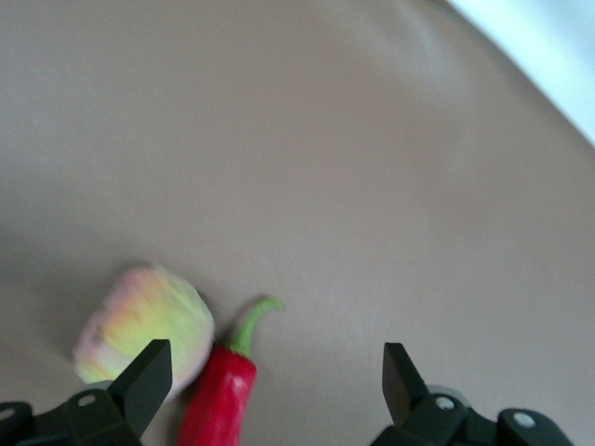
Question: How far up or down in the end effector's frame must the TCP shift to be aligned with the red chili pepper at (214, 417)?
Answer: Down: 70 mm.

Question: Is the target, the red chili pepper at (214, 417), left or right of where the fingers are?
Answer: Left.

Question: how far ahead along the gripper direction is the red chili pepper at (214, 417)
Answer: 67 mm.

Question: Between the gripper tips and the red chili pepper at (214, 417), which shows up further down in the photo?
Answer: The red chili pepper at (214, 417).

